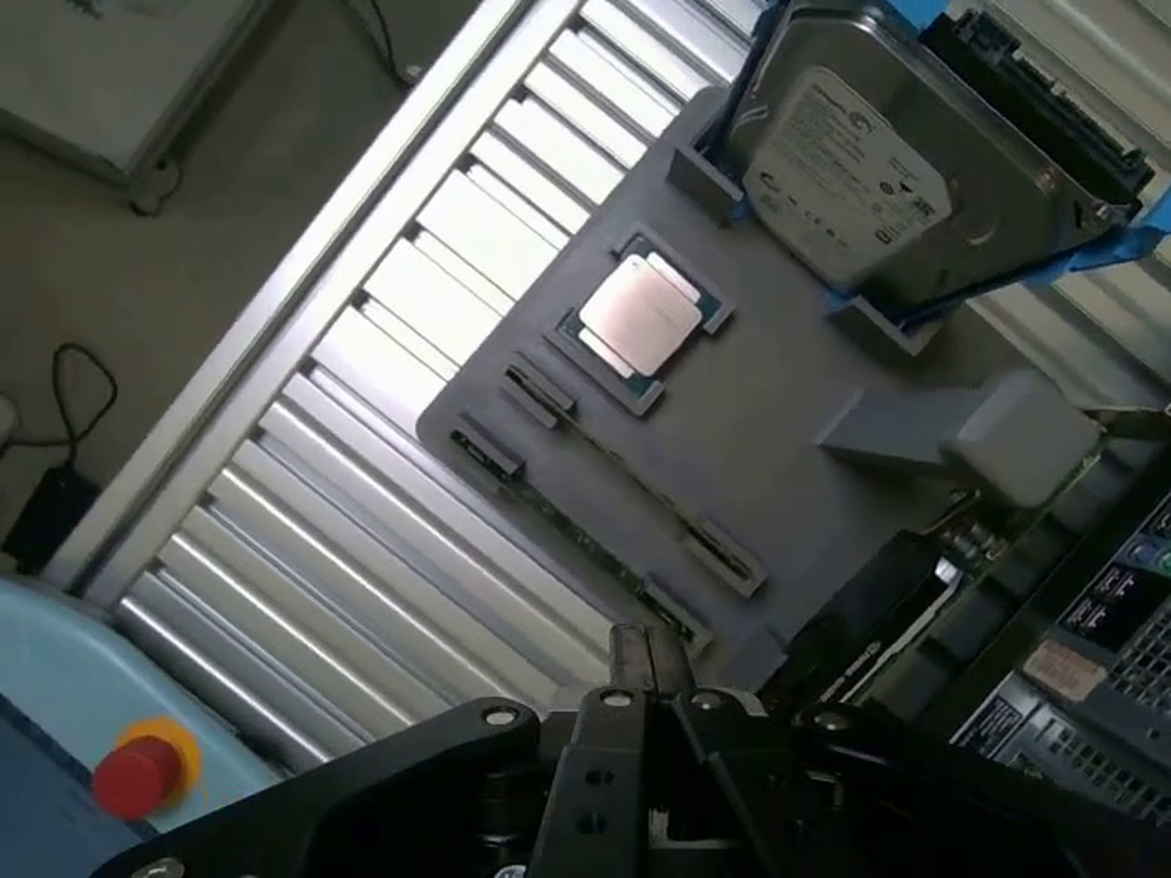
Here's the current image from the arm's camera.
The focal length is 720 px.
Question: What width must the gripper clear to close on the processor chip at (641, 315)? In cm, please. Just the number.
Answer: 4.9

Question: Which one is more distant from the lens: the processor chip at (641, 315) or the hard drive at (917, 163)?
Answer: processor chip

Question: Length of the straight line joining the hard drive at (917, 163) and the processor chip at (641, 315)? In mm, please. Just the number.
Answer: 129

